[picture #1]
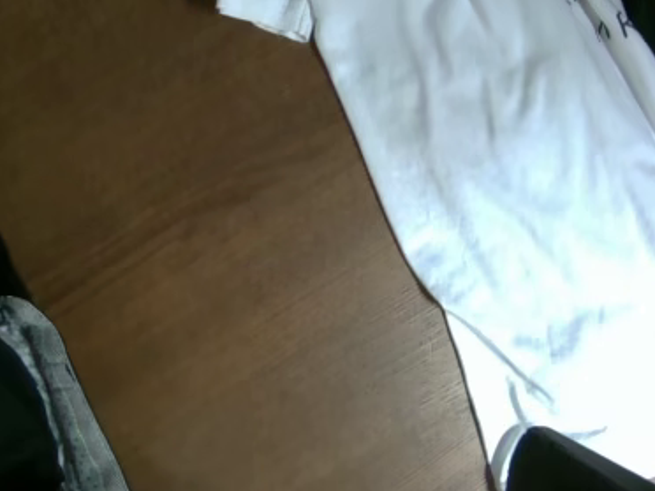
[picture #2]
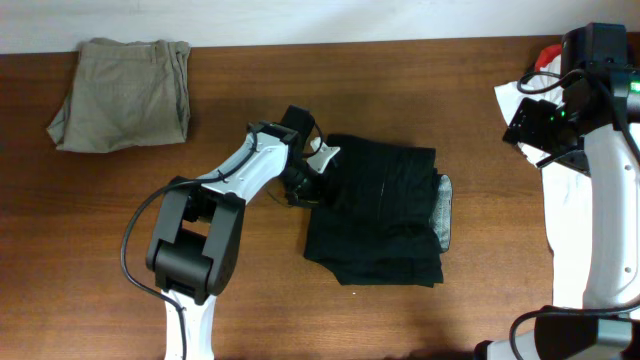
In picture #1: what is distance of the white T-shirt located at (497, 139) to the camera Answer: roughly 379 mm
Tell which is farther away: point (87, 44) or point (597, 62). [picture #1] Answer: point (597, 62)
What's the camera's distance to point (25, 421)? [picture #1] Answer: roughly 314 mm
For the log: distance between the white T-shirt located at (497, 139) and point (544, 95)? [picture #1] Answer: roughly 40 mm
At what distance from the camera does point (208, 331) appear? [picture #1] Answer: roughly 359 mm
